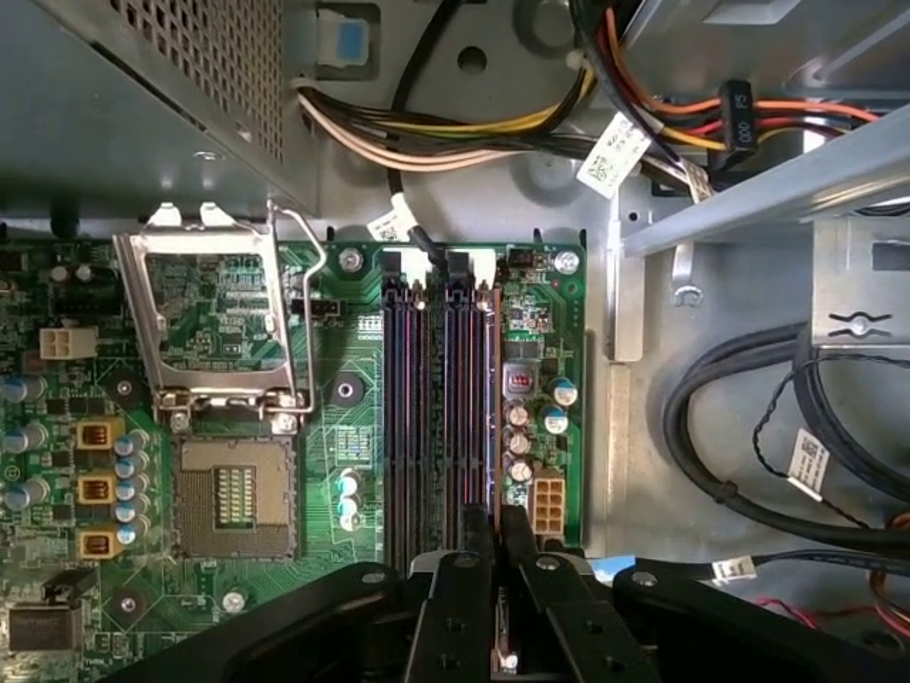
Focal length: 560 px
> What is the true 3D distance from the open processor socket near <235, 491> to the ram near <494, 406>? Reply in plain English.
Straight line: 0.092 m.
> will need to grip the open processor socket near <235, 491>, how wide is it
Reply in plain English.
I'd say 0.039 m.
> Estimate how far from the lens the open processor socket near <235, 491> is. Reply in plain English.
Approximately 0.189 m.
